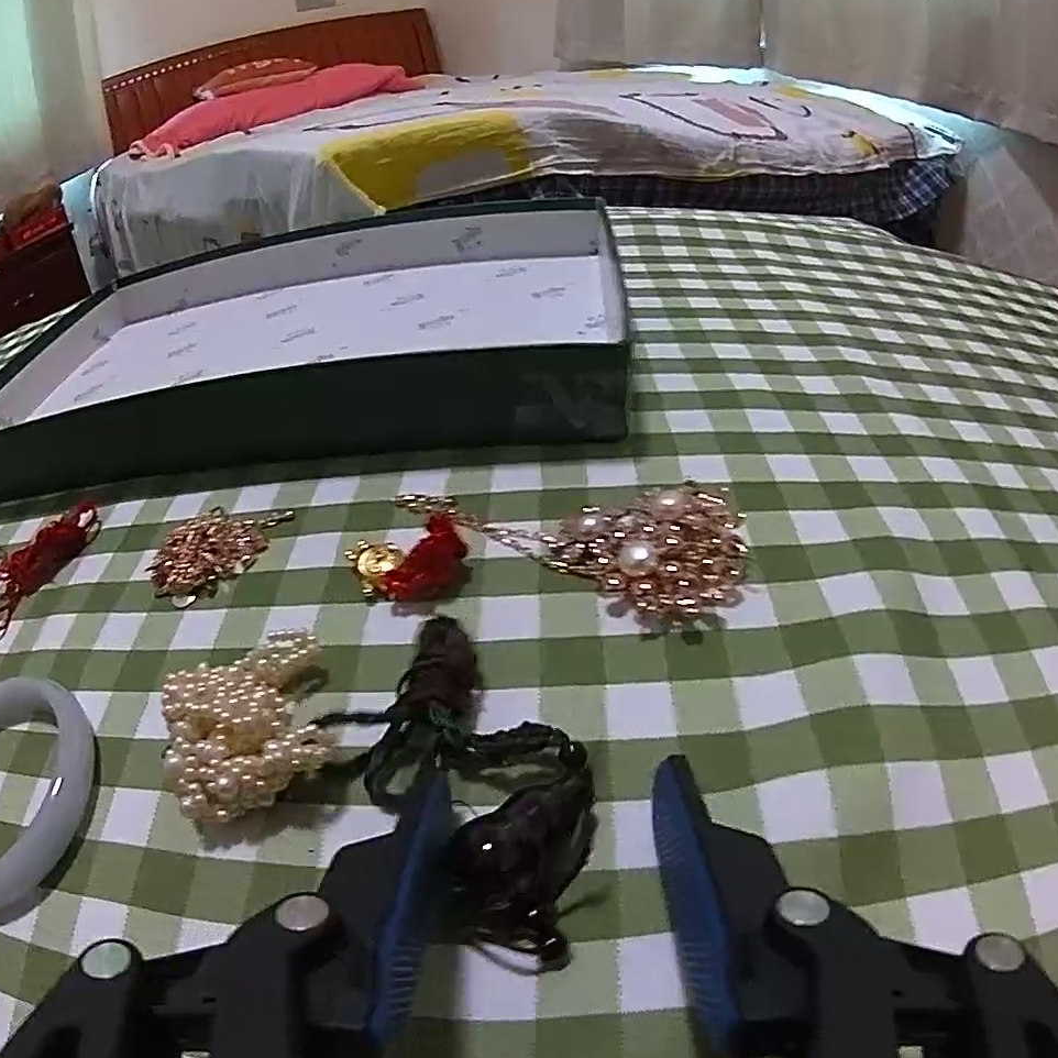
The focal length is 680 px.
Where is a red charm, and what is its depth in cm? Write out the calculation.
Location: (433, 570)
Opposite edges: (404, 601), (457, 531)
Span in pixels = sqrt((457 - 404)^2 + (601 - 531)^2) = 88 px
Physical span ≈ 2.2 cm
Depth = focal length * physical span / span in pixels = 680 * 2.2 / 88 = 17.0 cm
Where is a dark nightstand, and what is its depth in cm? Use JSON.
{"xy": [18, 286], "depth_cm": 141.4}
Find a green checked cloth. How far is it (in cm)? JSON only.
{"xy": [1050, 669], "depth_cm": 14.0}
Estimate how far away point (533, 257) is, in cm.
35.1
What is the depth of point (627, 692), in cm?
14.7
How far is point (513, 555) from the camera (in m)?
0.18
